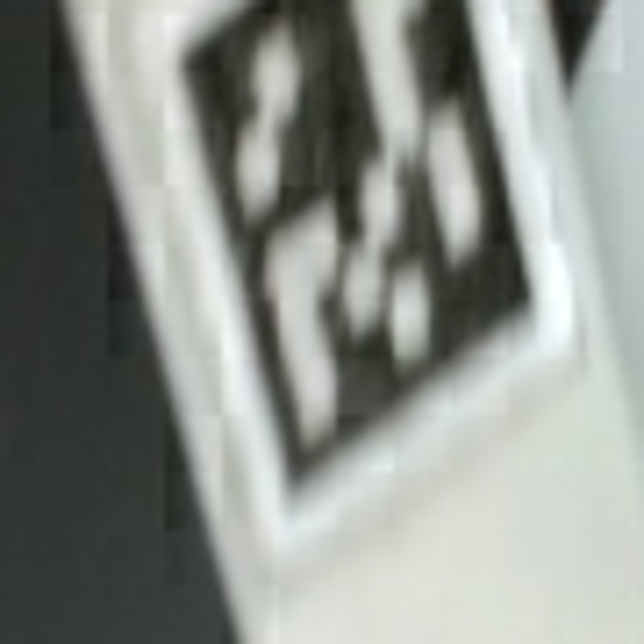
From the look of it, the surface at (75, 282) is 111mm from the camera.
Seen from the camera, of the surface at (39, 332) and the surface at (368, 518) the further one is the surface at (39, 332).
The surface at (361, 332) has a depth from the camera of 81mm.
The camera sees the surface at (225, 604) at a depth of 115mm.
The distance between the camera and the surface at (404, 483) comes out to 83mm.
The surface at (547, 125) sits 79mm from the camera.
